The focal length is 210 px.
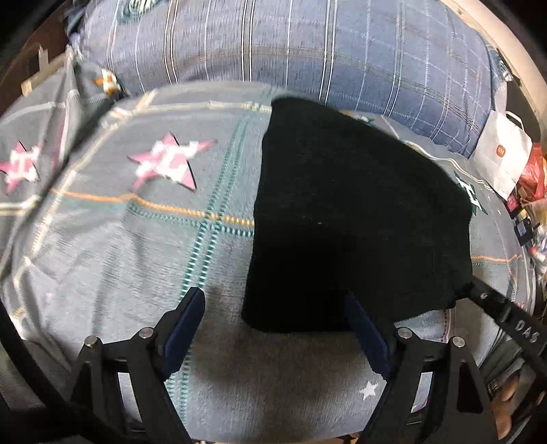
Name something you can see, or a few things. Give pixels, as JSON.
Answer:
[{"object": "pants", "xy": [342, 219]}, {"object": "white bag", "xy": [503, 154]}]

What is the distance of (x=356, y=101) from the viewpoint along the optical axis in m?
0.351

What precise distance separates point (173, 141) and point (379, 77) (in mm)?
407

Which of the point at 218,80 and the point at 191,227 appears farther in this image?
the point at 218,80

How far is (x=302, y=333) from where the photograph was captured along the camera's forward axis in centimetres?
13.0

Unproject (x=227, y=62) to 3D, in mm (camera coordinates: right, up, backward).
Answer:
(-84, 325, -294)

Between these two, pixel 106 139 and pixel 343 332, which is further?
pixel 106 139

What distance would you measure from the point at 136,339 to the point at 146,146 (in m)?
0.222

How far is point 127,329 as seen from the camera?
11.3cm

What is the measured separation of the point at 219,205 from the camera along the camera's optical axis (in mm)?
166

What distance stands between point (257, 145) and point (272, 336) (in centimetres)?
18.3

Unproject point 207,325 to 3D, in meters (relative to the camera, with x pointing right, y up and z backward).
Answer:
(-0.042, -0.060, -0.125)

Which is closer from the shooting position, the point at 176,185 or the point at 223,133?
the point at 176,185

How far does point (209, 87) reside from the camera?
30.7 cm

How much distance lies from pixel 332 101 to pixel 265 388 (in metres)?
0.467

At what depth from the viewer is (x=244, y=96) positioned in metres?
0.289

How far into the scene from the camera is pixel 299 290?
0.372ft

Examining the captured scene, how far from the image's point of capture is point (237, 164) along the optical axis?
19.2cm
